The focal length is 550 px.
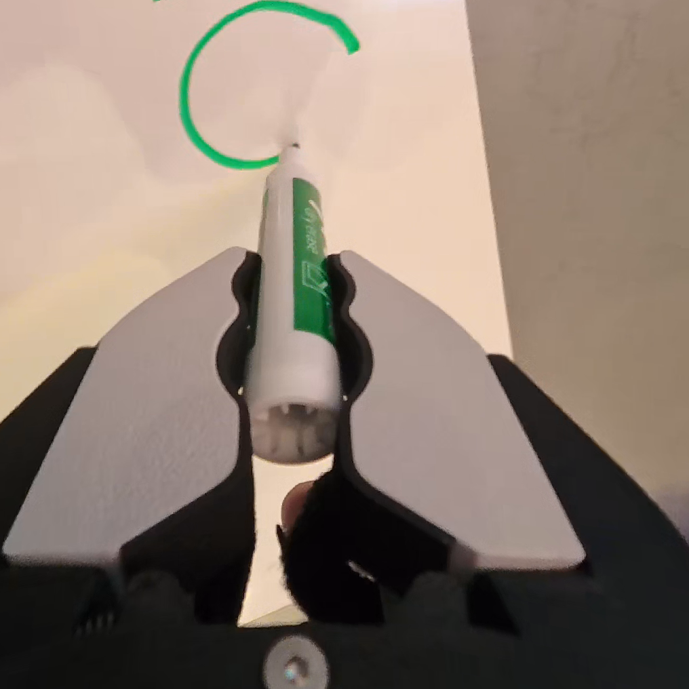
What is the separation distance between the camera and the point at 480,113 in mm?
196

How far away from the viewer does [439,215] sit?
0.208 metres

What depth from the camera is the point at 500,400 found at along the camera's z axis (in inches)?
3.52

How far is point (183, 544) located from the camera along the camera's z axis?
68 millimetres

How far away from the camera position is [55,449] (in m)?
0.074

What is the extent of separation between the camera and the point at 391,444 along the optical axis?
8.0 cm

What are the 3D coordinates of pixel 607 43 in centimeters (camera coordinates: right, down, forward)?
(9.5, -11.2, 20.0)

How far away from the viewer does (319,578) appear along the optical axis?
0.581 ft

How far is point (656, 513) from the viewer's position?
0.076 metres

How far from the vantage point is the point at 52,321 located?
0.588ft

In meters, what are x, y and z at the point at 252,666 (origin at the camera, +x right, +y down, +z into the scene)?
(-0.009, 0.029, 0.053)
